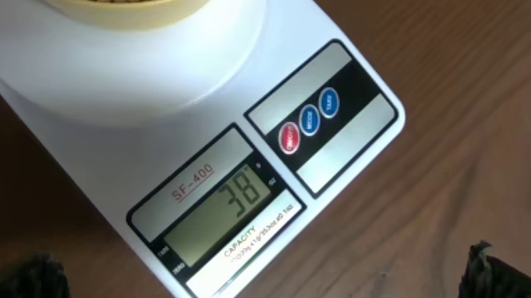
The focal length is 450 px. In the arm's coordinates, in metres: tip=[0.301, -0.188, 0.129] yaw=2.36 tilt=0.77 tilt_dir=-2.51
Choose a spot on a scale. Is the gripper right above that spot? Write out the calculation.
Scale: at (212, 119)
Spot straight below the gripper: (225, 271)
Offset right in the picture ≈ -0.009 m
Offset up in the picture ≈ 0.070 m
Picture right, in the arm's axes = (cos(yaw), sin(yaw)) = (cos(2.36), sin(2.36)) = (-0.710, 0.704)
Picture up, in the arm's axes = (-sin(yaw), cos(yaw)) = (-0.704, -0.710)
Move = offset right × picture right + offset up × picture up = -0.009 × (-0.710, 0.704) + 0.070 × (-0.704, -0.710) = (-0.043, -0.056) m
Target = tip + move = (0.301, -0.188) + (-0.043, -0.056) = (0.258, -0.244) m
Length of the move = √((-0.043)² + (-0.056)²) = 0.071 m
Lined up (within 0.02 m)? 0.071 ≥ 0.02, so no
